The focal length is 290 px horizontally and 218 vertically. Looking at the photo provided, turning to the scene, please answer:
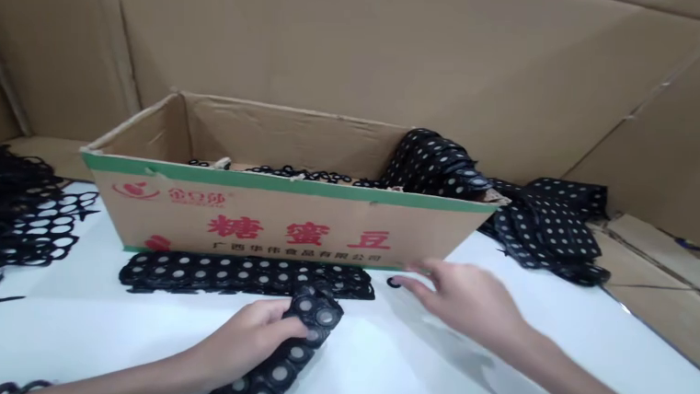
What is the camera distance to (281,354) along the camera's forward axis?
0.709 feet

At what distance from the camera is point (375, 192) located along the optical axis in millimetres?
282

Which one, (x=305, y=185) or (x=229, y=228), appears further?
(x=229, y=228)

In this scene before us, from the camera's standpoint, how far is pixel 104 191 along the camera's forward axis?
9.69 inches

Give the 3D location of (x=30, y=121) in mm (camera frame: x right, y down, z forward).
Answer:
(-574, -181, 460)

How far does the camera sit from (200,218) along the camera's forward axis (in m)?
0.280

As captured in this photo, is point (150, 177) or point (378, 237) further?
point (378, 237)

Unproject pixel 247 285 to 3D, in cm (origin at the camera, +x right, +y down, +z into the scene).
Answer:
(-11.3, 12.9, 30.0)

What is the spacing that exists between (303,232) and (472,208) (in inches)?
7.13

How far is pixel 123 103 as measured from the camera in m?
0.474

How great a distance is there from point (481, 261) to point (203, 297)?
41.6cm

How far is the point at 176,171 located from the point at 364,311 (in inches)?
10.73

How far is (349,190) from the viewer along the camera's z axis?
0.276m

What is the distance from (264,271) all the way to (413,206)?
7.53 inches

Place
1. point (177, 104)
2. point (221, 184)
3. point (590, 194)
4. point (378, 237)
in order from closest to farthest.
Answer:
point (221, 184), point (378, 237), point (177, 104), point (590, 194)

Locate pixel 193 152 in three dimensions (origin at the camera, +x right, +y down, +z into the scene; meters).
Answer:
(-0.288, -0.108, 0.508)

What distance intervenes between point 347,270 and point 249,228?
0.470ft

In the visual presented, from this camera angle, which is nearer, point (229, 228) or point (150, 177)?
point (150, 177)

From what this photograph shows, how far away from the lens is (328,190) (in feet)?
0.900

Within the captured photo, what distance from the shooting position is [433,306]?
0.271 metres

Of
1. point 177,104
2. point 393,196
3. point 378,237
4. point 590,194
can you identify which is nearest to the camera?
point 393,196

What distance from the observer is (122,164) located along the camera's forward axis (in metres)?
0.226

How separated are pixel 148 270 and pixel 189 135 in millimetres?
323
